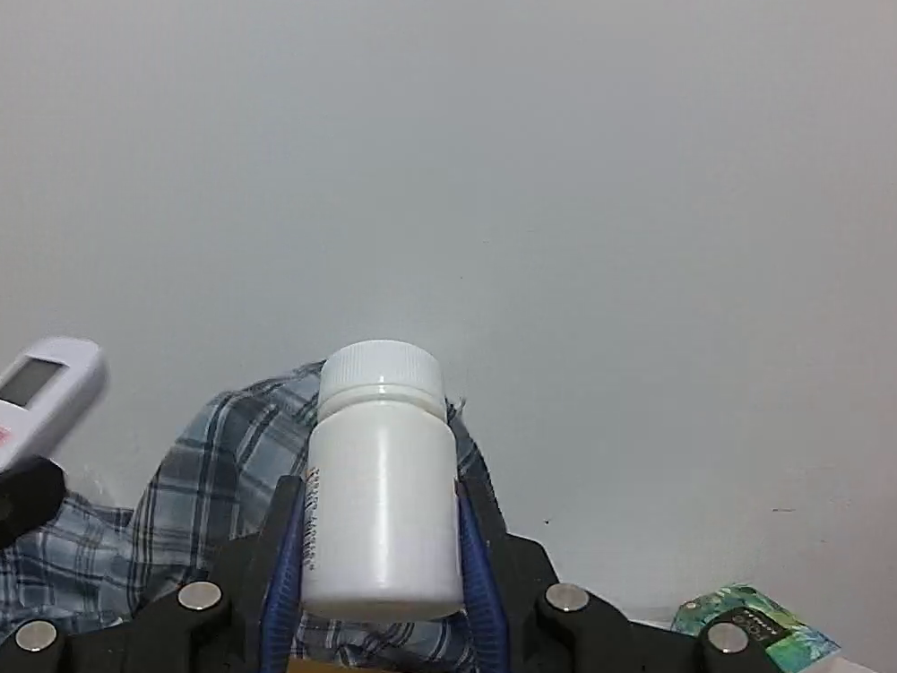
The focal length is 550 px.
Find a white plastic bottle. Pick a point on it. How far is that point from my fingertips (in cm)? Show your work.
Where the fingertips would meet: pixel (378, 502), depth ≈ 12.9 cm
White plastic bottle: pixel (383, 555), depth ≈ 9.4 cm
Ahead = object depth - fingertip depth = 9.4 - 12.9 = -3.5 cm
Right of the fingertips ≈ 0.1 cm
Down from the fingertips ≈ 0.0 cm
Distance = √(ahead² + right² + down²) = √((-3.5)² + 0.1² + 0.0²) = 3.5 cm
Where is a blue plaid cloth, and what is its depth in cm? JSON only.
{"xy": [90, 566], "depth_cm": 37.0}
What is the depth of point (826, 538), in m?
0.41
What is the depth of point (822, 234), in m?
0.38
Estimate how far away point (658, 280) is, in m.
0.41
